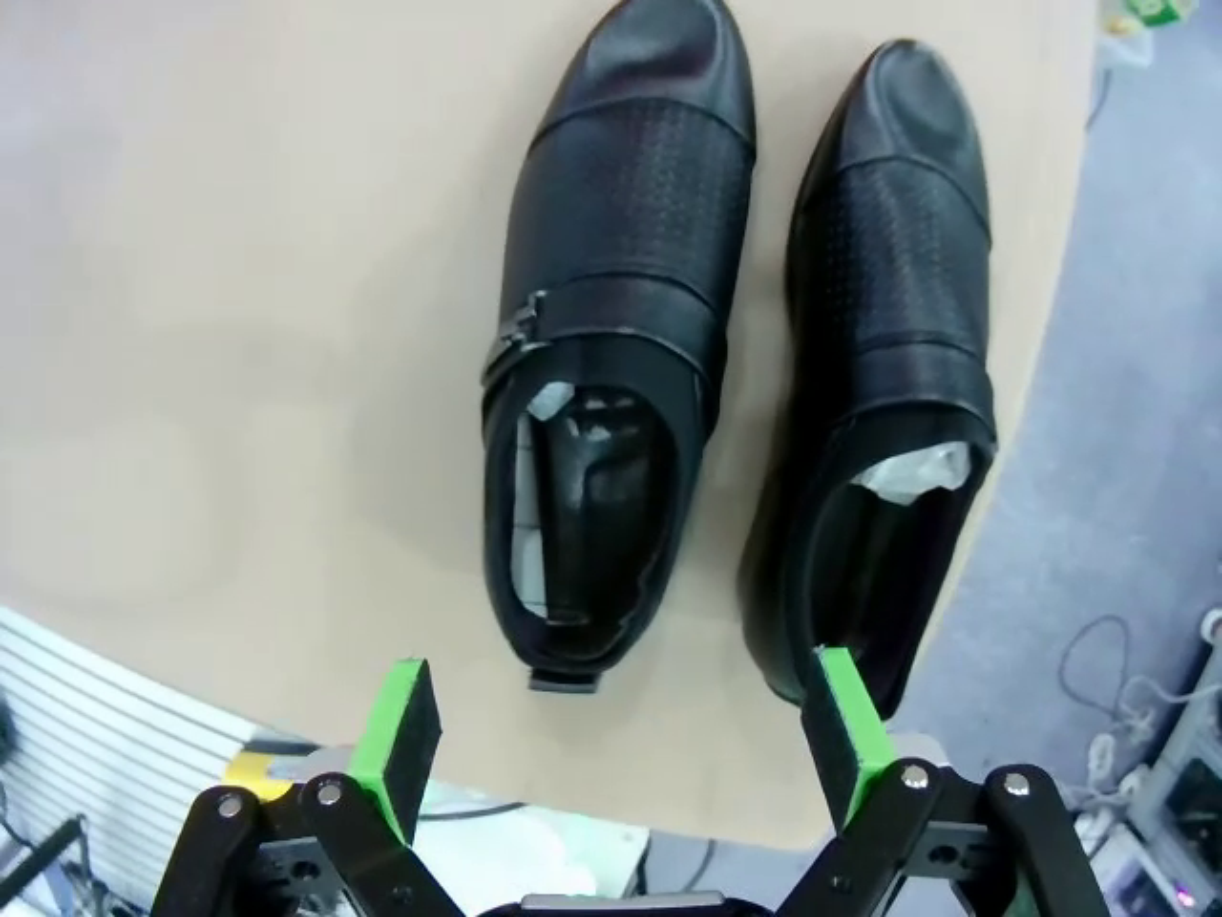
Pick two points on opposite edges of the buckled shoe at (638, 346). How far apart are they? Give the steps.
Actual size: about 7.3 cm
Edges: (499, 326), (723, 359)
Apparent size = sqrt((723 - 499)^2 + (359 - 326)^2) = 226 px
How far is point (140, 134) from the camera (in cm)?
26.2
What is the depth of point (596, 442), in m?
0.27
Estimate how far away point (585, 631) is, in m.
0.25
